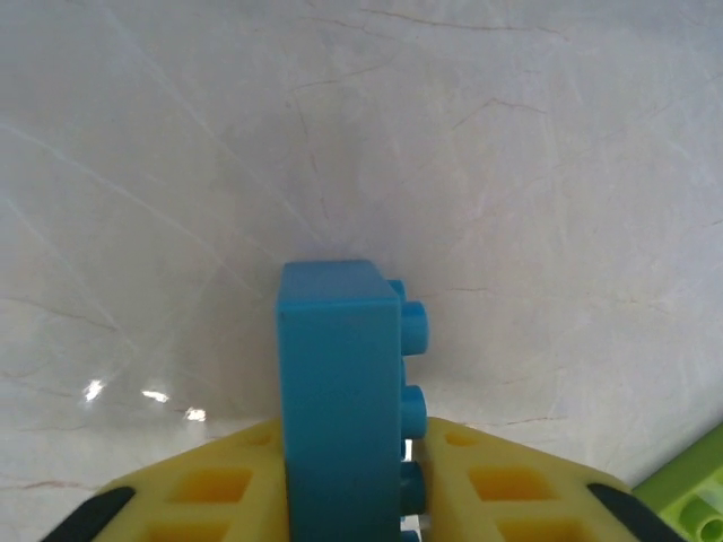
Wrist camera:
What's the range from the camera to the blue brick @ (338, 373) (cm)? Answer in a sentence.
Its depth is about 7 centimeters.

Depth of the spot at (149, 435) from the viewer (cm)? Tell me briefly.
Maybe 10 centimeters.

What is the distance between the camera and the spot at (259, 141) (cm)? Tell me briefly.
Estimated at 9 centimeters.

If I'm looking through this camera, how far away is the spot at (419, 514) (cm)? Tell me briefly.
Approximately 8 centimeters.

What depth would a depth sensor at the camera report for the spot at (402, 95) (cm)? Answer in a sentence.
That's 9 centimeters.

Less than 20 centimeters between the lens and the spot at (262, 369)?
Yep.

